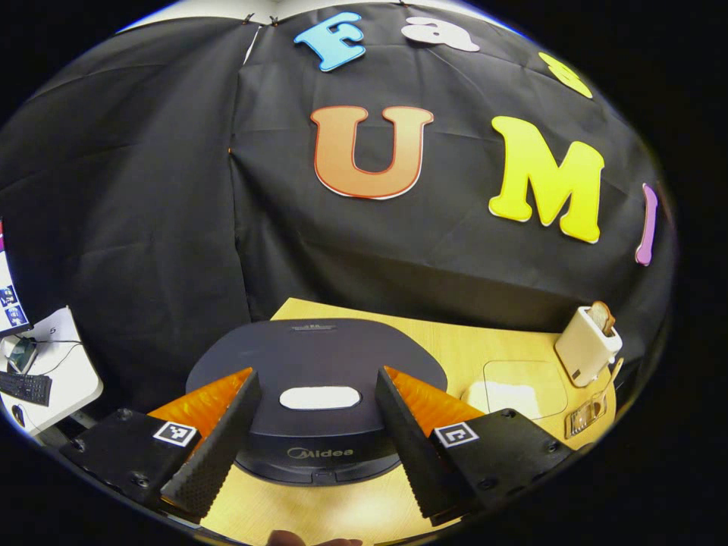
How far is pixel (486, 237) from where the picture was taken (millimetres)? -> Somewhere near 511 millimetres.
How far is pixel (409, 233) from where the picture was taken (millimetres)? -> Somewhere near 563 millimetres.
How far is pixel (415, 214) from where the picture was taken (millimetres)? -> Somewhere near 548 millimetres.
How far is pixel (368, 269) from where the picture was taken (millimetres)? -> Somewhere near 625 millimetres.
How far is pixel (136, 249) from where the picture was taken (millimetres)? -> Somewhere near 443 millimetres.
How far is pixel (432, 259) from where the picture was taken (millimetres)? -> Somewhere near 566 millimetres.
